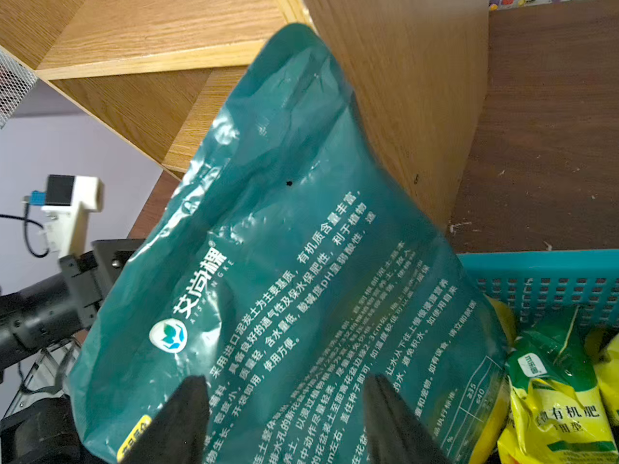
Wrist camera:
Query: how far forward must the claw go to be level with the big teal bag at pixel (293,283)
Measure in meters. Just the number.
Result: 0.057
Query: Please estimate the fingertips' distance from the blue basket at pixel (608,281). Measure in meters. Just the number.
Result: 0.271
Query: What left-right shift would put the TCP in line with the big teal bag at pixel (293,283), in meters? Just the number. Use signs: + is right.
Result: +0.005
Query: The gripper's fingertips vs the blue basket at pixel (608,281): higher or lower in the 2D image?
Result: lower
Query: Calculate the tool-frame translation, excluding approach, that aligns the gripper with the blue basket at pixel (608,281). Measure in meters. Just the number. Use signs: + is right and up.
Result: (+0.233, -0.056)
